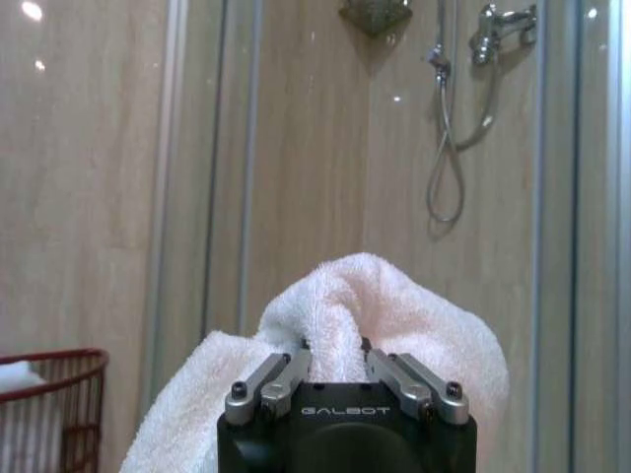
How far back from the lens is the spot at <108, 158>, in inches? 28.2 in
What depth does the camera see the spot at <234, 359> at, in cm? 19.2 cm
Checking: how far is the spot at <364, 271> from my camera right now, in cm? 21.5 cm
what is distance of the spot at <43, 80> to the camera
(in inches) 26.4 in
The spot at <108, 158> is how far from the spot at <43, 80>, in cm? 16.3 cm
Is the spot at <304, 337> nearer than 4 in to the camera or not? no
